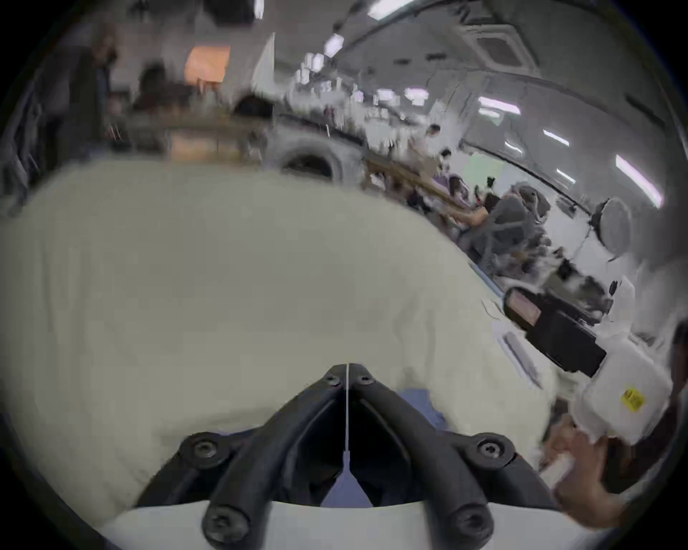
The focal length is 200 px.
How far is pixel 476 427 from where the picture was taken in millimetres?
209

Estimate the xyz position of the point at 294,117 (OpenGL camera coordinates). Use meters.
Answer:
(-0.275, 0.867, -0.880)

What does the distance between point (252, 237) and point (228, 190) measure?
261 mm

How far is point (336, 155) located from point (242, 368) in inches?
49.24

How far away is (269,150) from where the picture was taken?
3.169ft

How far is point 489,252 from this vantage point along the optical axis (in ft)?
3.670

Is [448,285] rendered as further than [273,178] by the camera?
No

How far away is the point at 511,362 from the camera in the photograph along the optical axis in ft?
1.176

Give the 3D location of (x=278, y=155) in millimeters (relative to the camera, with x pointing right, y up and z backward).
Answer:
(-376, 692, -1011)

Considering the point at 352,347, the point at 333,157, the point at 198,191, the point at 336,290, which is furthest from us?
the point at 333,157

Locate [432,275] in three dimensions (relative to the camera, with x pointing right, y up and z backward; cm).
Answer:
(24.6, -0.1, -53.6)

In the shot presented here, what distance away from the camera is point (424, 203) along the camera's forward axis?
3.910 m

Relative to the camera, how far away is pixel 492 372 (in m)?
0.313

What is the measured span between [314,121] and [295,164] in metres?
0.288

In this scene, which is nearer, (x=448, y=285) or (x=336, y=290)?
(x=336, y=290)

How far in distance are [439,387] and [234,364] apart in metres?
0.279

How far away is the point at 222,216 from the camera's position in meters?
0.380

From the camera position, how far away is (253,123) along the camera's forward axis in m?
0.752

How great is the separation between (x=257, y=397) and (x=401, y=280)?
37.3 cm

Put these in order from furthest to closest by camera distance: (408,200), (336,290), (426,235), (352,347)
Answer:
1. (408,200)
2. (426,235)
3. (336,290)
4. (352,347)

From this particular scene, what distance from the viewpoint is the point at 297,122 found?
90.3 cm

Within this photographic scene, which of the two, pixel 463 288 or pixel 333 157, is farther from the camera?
pixel 333 157

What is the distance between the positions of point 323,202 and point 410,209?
2.412 feet
